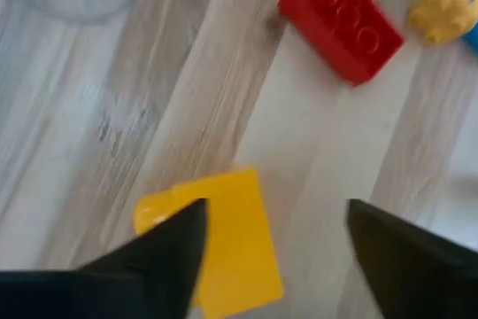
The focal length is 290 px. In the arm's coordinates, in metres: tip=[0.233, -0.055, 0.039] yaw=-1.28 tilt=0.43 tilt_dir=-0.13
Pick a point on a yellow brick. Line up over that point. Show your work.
Yellow brick: pixel (227, 239)
Where the gripper would land: (269, 206)
Offset right in the picture: about -0.019 m
Offset up in the picture: about -0.015 m
Picture right, in the arm's axes = (cos(yaw), sin(yaw)) = (cos(-1.28), sin(-1.28)) = (0.287, -0.958)
Picture up, in the arm's axes = (-sin(yaw), cos(yaw)) = (0.958, 0.287)
Move = offset right * picture right + offset up * picture up = -0.019 * (0.287, -0.958) + (-0.015) * (0.958, 0.287) = (-0.020, 0.014) m
New position = tip + move = (0.233, -0.055) + (-0.020, 0.014) = (0.213, -0.041) m
Length of the move = sqrt((-0.020)^2 + 0.014^2) = 0.024 m
Lined up already (within 0.02 m)? 0.024 >= 0.02, so no
